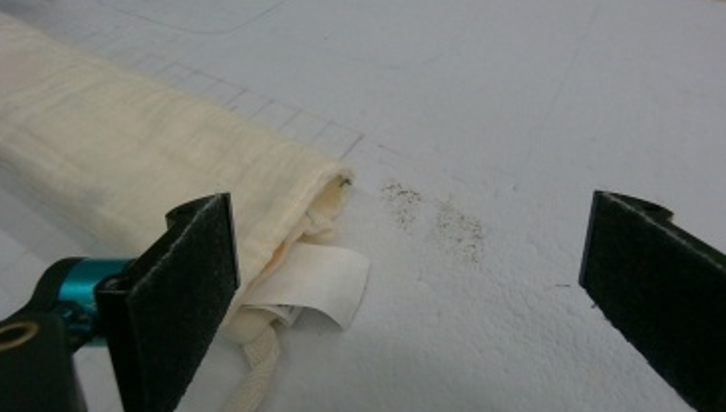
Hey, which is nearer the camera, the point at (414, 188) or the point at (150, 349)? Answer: The point at (150, 349), I think.
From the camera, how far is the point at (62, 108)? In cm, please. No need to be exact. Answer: Its depth is about 20 cm.
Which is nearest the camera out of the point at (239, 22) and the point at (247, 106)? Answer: It's the point at (247, 106).
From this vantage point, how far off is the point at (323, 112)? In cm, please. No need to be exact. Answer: Estimated at 23 cm.
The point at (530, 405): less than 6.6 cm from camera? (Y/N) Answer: N
